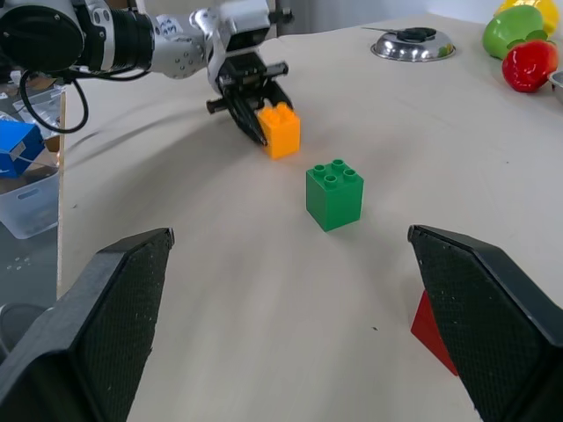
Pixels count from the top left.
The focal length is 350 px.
please estimate depth for the surface at (x=409, y=316)
Measure in cm. 20.3 cm
How far back from the lens is the surface at (x=536, y=305) in cm? 6.2 cm
The surface at (x=459, y=336) closer than 10 cm to the lens? (Y/N) Y
Can you tell how far the surface at (x=460, y=265) is from the camera in cm? 7.8 cm
What is the depth value of the surface at (x=114, y=197) in cm? 32.9 cm
From the camera, how far is the surface at (x=87, y=197) in cm? 33.0 cm
